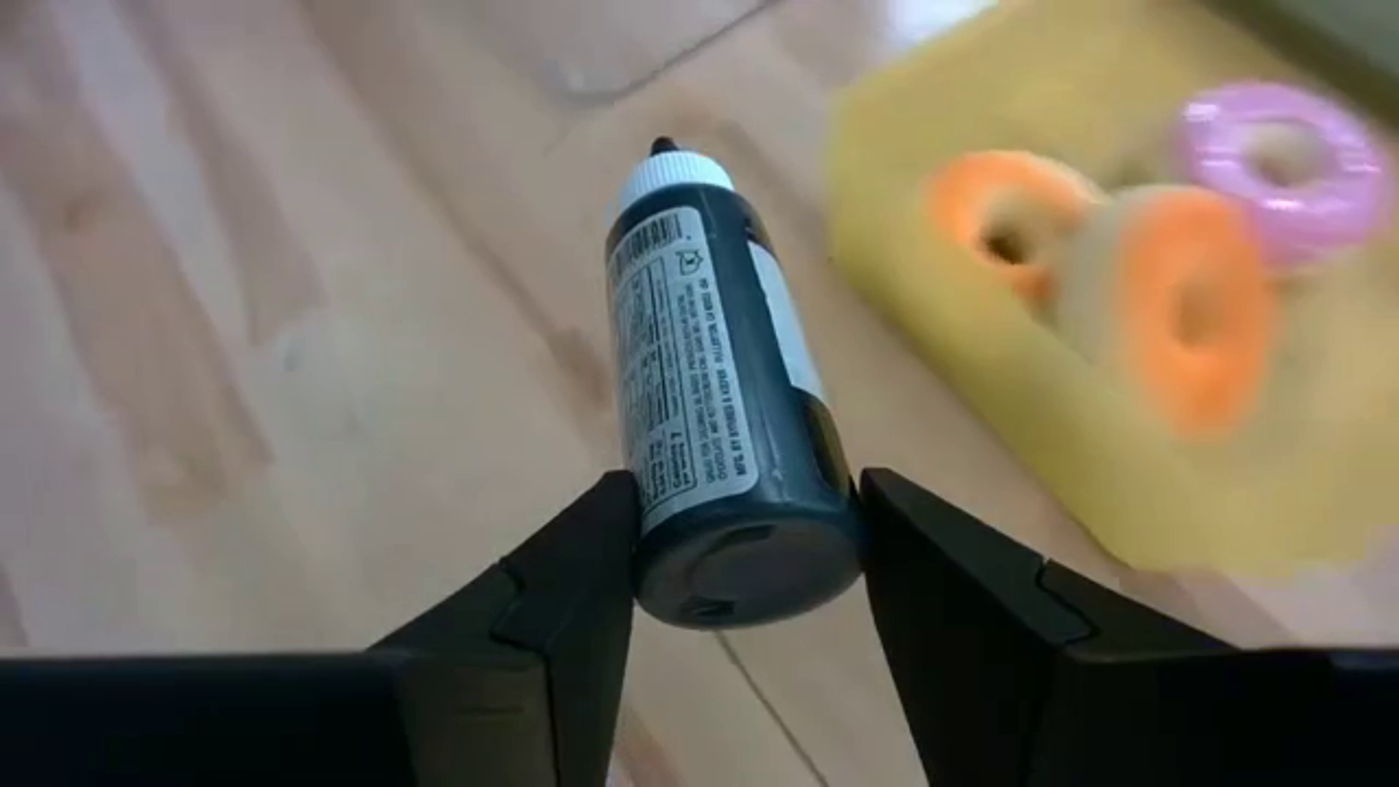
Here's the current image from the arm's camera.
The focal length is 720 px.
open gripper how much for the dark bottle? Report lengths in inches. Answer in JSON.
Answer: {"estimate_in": 1.3}
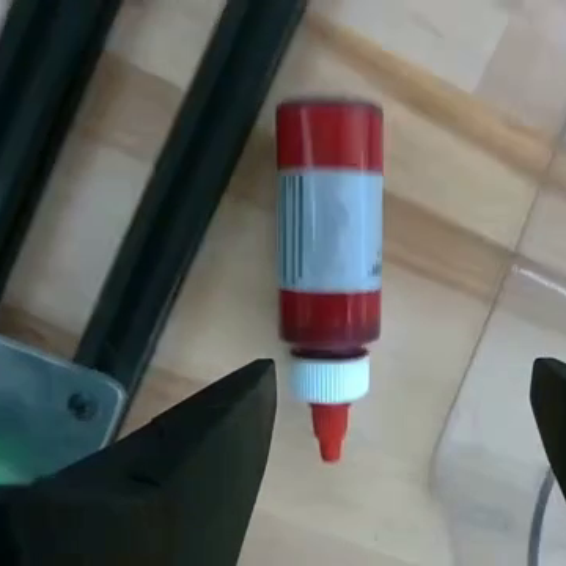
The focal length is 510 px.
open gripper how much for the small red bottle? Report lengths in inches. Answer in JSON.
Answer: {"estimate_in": 1.3}
